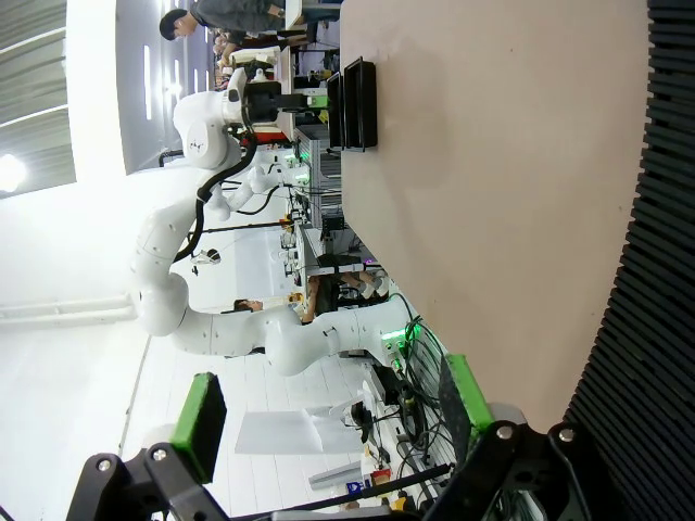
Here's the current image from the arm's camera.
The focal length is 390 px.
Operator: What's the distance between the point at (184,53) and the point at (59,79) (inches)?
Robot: I'd say 121.1 inches.
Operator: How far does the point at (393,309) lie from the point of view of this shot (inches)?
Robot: Roughly 42.0 inches.
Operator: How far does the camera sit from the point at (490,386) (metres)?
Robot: Estimated at 0.432 metres.
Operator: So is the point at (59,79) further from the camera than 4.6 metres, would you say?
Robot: no
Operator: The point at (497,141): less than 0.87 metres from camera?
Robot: yes
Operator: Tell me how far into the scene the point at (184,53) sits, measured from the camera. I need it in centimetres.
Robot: The point at (184,53) sits about 544.0 centimetres away.
